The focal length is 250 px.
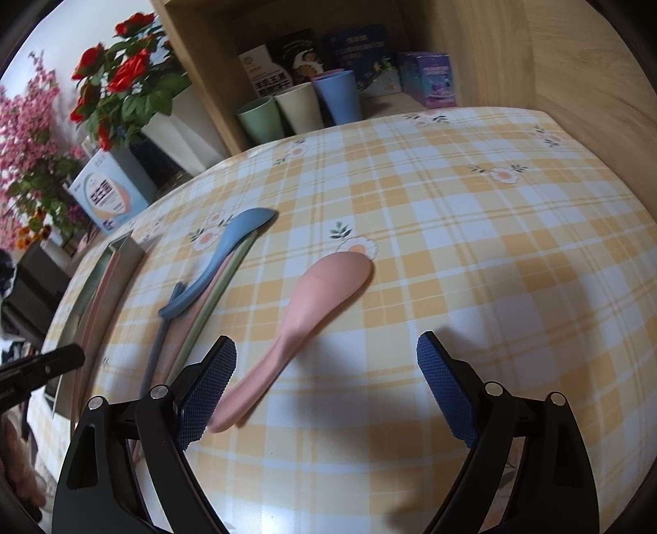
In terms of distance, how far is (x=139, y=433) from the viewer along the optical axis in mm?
46

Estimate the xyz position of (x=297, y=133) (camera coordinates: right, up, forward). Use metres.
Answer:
(-0.048, 0.255, 0.415)

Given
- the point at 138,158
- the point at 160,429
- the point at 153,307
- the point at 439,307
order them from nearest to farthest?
1. the point at 160,429
2. the point at 439,307
3. the point at 153,307
4. the point at 138,158

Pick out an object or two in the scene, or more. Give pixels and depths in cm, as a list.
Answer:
- pink spoon (312, 312): 14.7 cm

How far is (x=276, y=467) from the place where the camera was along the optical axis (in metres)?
0.103

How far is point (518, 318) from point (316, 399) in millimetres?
121

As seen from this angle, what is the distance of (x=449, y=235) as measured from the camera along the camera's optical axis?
0.536ft

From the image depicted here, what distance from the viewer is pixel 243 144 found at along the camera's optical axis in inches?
15.01

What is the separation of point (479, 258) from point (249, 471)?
0.621 ft

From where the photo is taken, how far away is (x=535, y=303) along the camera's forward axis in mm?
111

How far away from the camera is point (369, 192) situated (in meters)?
0.222

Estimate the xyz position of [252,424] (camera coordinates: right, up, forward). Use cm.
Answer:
(-4.1, -8.6, 12.3)

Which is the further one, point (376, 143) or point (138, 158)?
point (138, 158)

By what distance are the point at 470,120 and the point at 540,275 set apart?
275 mm

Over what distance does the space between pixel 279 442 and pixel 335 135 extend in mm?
368

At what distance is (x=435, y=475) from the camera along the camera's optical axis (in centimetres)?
8.0

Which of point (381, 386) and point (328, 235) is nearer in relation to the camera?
point (381, 386)

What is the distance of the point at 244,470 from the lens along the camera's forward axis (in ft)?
0.342
